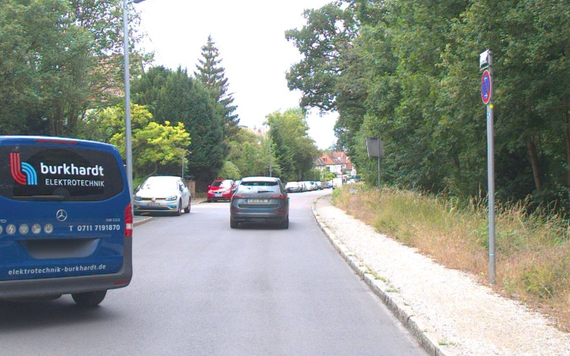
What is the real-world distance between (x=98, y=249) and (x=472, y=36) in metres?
9.92

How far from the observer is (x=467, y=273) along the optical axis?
1060cm

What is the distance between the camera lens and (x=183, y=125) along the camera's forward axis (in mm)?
46163

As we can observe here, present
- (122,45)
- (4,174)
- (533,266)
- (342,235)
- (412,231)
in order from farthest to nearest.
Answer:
(122,45) → (342,235) → (412,231) → (533,266) → (4,174)

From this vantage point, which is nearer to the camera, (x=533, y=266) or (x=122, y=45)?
(x=533, y=266)

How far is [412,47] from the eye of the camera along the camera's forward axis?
19797 millimetres

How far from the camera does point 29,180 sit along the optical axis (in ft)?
22.8

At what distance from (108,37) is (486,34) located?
621 inches

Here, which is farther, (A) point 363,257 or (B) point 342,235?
(B) point 342,235

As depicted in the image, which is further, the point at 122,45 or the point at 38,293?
the point at 122,45

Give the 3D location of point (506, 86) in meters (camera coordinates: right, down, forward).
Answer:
(4.23, -1.67, 14.03)

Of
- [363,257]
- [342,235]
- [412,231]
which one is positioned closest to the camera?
[363,257]

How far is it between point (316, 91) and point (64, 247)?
66594 mm

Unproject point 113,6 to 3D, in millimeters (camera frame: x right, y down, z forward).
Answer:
(-5955, -5684, 25183)

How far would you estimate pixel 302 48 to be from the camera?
6956cm

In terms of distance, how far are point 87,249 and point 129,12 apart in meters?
19.4

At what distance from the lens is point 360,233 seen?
18.2 meters

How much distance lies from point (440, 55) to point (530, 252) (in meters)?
9.09

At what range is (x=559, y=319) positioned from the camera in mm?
7222

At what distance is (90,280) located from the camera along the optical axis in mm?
7265

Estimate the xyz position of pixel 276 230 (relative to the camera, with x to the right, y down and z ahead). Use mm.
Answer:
(-240, 1419, 20552)

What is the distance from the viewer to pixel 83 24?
83.3 feet

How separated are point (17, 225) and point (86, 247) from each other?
0.76 m
